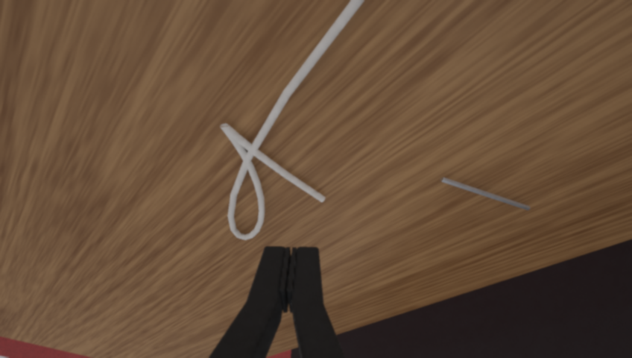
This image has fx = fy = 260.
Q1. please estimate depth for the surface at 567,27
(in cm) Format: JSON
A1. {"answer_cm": 11.3}

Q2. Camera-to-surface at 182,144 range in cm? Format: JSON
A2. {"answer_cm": 15.8}

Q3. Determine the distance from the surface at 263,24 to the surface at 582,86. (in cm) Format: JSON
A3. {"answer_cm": 15.9}

